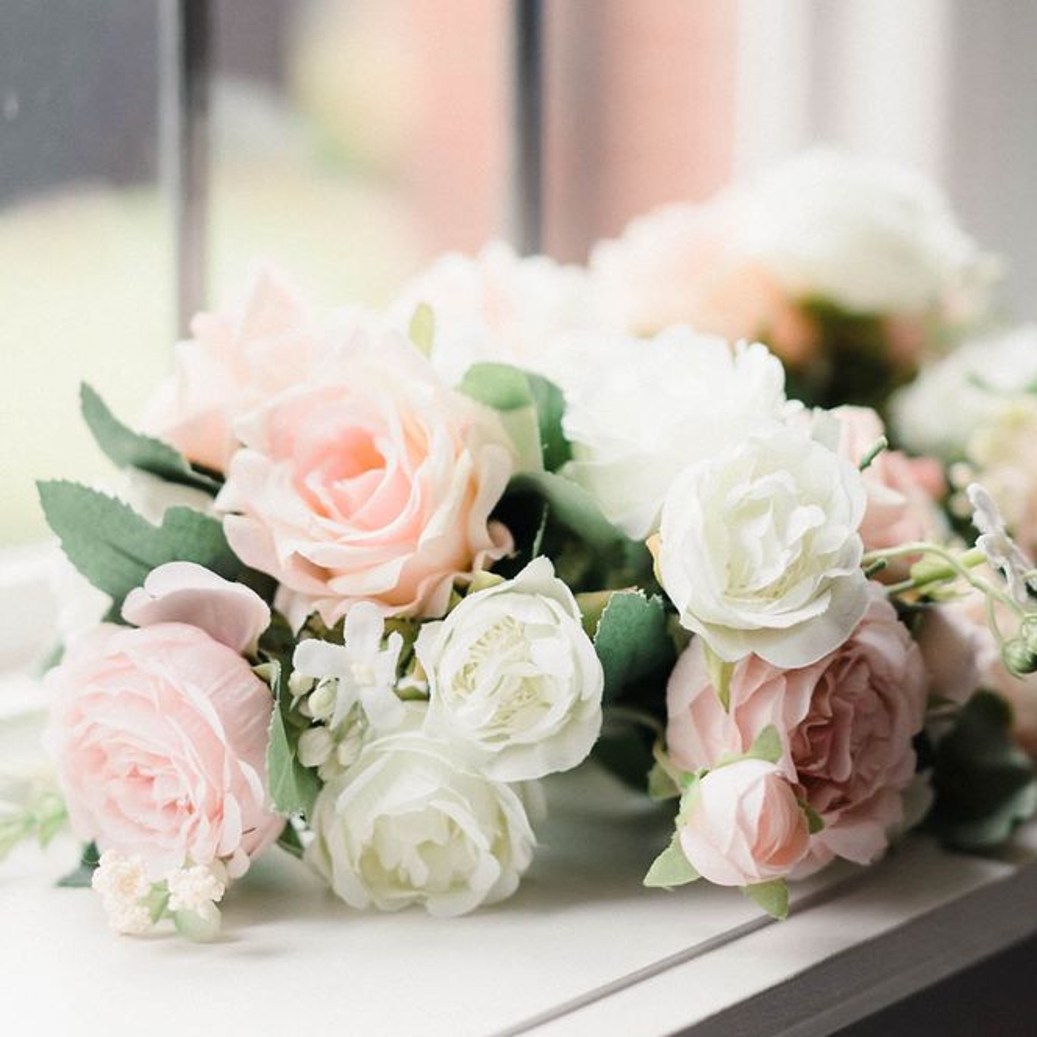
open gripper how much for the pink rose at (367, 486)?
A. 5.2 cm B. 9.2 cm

B

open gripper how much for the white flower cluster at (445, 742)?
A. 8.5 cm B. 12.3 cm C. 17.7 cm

A

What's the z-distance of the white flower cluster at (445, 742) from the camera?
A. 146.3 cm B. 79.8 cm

B

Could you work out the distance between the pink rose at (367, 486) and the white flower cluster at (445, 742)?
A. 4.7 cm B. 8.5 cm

B

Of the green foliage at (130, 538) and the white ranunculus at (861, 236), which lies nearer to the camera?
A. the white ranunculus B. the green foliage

B

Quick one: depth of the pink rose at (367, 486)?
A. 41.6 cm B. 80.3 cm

B

